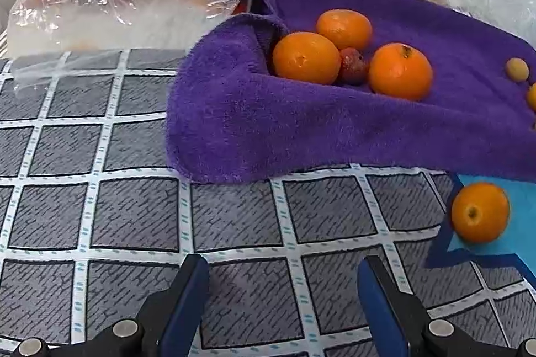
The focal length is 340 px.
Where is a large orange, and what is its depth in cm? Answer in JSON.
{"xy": [303, 56], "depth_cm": 18.1}
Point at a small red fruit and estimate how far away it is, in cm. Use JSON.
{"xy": [355, 68], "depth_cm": 20.2}
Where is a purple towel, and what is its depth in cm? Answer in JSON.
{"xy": [239, 125], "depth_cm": 13.9}
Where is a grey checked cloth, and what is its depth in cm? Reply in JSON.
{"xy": [40, 212], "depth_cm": 12.1}
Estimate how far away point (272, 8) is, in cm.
22.5
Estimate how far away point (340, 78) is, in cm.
20.6
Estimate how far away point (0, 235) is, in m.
0.11
